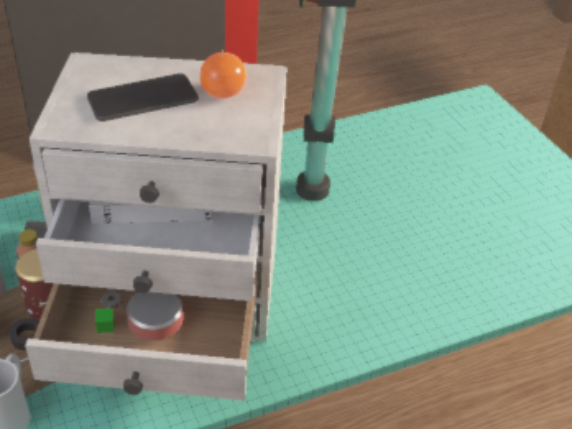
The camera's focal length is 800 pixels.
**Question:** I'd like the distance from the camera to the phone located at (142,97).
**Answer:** About 1.154 m

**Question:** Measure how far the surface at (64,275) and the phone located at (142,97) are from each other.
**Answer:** About 0.280 m

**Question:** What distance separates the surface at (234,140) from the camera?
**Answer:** About 1.103 m

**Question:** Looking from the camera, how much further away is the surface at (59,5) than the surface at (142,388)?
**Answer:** About 1.605 m

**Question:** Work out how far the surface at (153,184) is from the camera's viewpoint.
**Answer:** About 1.103 m

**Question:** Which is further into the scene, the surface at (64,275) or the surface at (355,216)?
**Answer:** The surface at (355,216)

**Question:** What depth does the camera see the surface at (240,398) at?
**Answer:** About 1.125 m

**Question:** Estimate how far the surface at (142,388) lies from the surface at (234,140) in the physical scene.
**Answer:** About 0.364 m

